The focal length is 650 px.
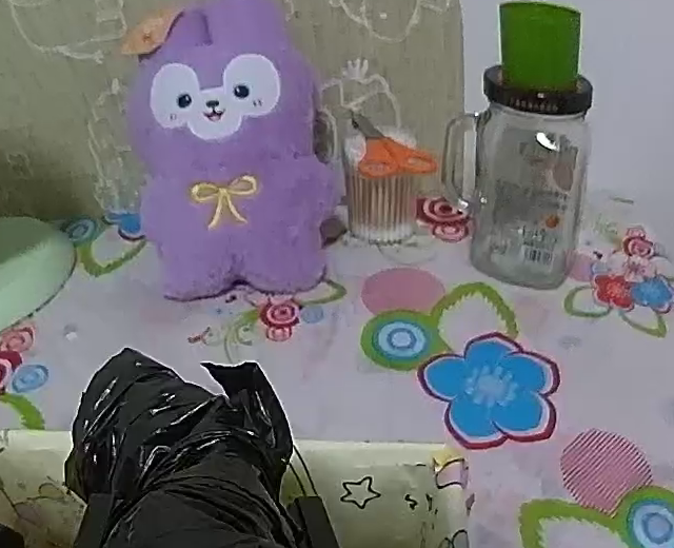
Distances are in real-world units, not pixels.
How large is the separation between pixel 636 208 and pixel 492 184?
0.204 metres

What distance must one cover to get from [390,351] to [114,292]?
0.213 metres

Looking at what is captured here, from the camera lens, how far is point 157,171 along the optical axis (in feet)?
1.424

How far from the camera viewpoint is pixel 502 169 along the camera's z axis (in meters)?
0.410

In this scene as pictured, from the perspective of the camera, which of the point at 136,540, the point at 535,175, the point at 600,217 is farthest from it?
the point at 600,217

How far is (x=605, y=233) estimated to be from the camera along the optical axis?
50.3 centimetres

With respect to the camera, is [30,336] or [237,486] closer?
[237,486]

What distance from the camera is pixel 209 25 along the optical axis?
450mm

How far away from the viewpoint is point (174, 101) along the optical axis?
0.427 m

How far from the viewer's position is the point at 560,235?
16.25 inches

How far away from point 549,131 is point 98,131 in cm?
36.7

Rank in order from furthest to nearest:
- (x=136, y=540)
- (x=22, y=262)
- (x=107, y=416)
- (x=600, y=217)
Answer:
(x=600, y=217) → (x=22, y=262) → (x=107, y=416) → (x=136, y=540)

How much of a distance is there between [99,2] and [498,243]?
35.5 centimetres

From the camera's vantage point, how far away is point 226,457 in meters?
0.120

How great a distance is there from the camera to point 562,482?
0.309 metres

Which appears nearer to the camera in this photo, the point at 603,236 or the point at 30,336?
the point at 30,336

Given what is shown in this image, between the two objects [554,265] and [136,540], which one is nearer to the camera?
[136,540]

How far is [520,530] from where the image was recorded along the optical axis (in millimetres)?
287

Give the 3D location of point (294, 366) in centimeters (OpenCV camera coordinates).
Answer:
(-2.6, 5.6, 39.3)

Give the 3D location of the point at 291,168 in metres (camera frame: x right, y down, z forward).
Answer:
(-0.029, -0.071, 0.433)

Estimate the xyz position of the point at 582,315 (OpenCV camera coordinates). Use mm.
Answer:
(169, 24, 420)

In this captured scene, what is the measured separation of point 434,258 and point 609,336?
142 millimetres

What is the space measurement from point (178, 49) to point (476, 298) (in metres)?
0.270
